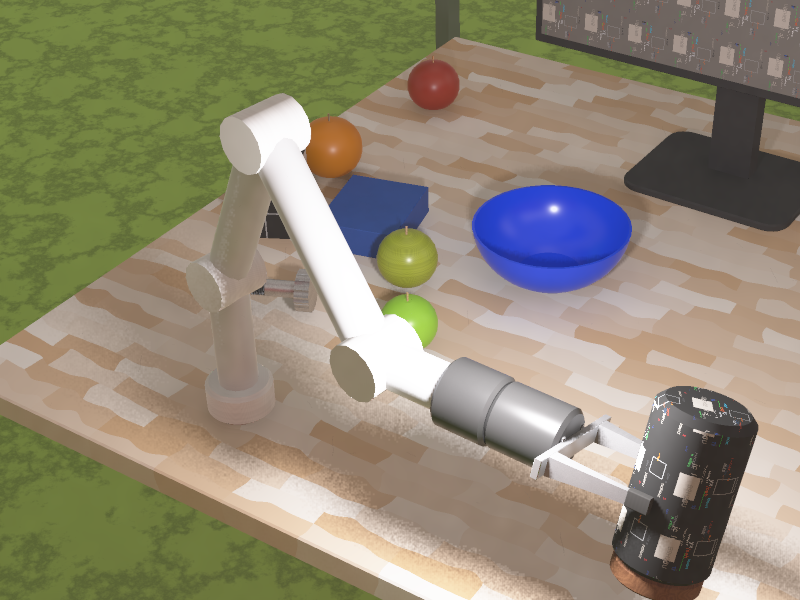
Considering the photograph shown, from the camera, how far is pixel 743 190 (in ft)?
5.674

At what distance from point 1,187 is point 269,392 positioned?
2039 mm

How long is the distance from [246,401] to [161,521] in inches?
39.11

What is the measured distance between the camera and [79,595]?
217.0 cm

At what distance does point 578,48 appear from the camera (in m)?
1.795

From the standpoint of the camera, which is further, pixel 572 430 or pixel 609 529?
pixel 609 529

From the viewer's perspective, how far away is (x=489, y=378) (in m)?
1.075

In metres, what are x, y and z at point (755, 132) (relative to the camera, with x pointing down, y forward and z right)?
(-0.207, 1.718, 0.440)

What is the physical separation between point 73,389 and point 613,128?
840 mm

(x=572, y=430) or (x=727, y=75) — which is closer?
(x=572, y=430)

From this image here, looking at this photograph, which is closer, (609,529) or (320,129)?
(609,529)

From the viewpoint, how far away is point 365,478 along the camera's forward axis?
1326 mm

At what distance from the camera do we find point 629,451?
3.535 ft

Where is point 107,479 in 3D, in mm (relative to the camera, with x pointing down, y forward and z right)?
(310, 2391, -504)

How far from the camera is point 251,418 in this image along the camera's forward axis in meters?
1.390

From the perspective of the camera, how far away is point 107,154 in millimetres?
3355

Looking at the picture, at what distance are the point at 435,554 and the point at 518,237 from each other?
514 mm
